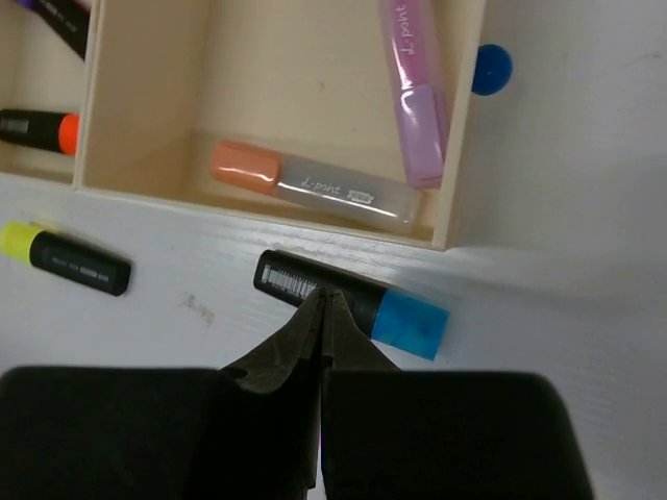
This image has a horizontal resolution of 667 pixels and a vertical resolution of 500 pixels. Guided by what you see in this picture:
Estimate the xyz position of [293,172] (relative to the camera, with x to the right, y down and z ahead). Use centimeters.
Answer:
(-2.5, -3.8, 21.1)

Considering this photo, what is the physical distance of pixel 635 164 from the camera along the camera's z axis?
0.178 meters

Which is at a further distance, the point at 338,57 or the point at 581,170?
the point at 338,57

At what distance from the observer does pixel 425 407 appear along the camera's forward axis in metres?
0.032

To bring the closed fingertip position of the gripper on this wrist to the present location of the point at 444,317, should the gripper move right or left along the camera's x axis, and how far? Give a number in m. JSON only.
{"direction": "right", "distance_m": 0.054}

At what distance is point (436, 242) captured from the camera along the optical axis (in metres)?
0.132

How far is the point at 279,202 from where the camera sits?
22.9 cm

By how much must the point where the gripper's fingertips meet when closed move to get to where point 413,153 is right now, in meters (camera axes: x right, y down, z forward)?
(0.038, -0.062, 0.037)

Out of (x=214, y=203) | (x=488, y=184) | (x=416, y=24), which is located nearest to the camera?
(x=416, y=24)

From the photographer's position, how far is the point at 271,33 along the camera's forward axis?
0.229 metres

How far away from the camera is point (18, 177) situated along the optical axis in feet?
0.858

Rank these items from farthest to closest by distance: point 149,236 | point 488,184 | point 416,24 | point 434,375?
1. point 149,236
2. point 488,184
3. point 416,24
4. point 434,375

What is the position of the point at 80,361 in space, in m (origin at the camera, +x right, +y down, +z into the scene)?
(-0.184, 0.081, 0.284)

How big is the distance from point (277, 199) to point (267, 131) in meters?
0.039

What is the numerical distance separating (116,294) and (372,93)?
0.666 ft

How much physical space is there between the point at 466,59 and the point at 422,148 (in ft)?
0.186

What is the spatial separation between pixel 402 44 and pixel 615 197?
0.382 ft

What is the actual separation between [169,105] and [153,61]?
0.023 metres

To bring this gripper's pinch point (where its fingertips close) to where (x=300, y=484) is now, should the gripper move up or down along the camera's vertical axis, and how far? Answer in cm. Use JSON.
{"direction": "down", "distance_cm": 2.6}

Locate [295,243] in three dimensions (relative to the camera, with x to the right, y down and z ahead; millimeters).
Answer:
(-27, -2, 230)

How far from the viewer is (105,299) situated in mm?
276

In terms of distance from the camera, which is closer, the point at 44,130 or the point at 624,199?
the point at 624,199

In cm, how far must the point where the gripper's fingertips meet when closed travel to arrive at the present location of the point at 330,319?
3.7

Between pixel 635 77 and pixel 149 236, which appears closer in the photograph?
pixel 635 77

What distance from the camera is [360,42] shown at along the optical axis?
0.212m

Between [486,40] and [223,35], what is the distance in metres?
0.148

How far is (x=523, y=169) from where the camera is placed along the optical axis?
192 mm
